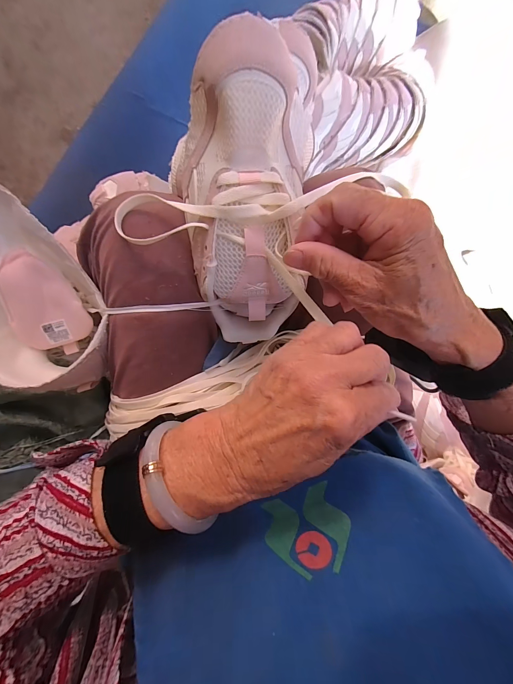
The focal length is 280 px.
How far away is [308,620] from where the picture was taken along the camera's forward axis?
161 mm

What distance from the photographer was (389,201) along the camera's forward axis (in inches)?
6.03

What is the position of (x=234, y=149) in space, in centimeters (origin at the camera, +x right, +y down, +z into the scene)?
(-1.5, -13.4, 19.9)

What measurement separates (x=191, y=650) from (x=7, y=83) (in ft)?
3.31

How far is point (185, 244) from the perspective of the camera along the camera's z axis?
0.25 meters

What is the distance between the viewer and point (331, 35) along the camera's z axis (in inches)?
22.23

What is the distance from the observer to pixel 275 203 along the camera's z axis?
0.21 meters

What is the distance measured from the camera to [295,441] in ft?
0.47

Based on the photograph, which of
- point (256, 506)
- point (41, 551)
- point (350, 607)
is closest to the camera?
point (41, 551)

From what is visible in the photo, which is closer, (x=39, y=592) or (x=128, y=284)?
(x=39, y=592)

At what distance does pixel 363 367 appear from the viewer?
15.4 centimetres

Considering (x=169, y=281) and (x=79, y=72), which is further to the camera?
(x=79, y=72)

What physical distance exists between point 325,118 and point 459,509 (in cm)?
61.4

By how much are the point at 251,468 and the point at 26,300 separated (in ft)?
1.01

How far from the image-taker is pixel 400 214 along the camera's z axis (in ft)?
0.49

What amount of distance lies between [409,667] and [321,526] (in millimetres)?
83

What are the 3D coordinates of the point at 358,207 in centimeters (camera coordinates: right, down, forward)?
(5.6, -7.4, 15.8)

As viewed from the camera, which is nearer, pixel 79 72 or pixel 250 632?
pixel 250 632

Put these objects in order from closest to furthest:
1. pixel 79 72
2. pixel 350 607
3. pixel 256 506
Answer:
pixel 350 607 < pixel 256 506 < pixel 79 72

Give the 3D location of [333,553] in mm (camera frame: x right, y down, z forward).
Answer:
(54, 149, 198)

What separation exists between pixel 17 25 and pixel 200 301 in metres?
0.87

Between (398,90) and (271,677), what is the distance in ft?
2.66

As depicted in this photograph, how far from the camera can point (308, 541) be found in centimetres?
20.7
